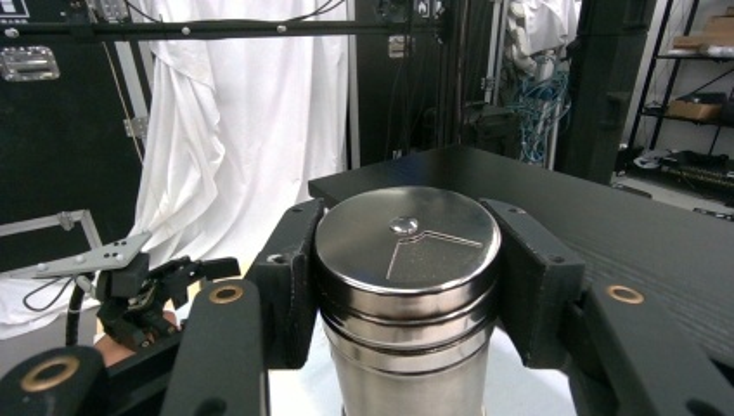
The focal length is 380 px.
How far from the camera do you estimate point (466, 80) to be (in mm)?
1359

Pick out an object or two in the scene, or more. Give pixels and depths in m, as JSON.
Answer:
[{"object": "shiny steel shaker", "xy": [405, 285], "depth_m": 0.070}]

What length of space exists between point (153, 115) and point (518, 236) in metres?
1.749

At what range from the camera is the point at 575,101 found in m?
2.161

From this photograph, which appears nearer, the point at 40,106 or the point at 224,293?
the point at 224,293

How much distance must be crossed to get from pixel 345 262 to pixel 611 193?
315 mm

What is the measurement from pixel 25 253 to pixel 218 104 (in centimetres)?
100.1

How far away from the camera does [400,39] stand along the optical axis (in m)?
1.961

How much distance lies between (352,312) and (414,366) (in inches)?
0.66

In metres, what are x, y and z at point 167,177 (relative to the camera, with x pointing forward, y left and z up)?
(1.599, 0.853, 0.124)

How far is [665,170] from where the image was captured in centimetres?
250.4

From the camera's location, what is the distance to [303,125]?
180.8 cm

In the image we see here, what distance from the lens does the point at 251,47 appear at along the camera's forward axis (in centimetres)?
163.7

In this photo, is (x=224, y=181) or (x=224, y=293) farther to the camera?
(x=224, y=181)

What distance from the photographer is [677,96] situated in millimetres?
2588

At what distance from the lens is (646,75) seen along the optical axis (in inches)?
100.30

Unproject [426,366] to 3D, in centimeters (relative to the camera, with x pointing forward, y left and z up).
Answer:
(7.5, -1.2, -3.2)
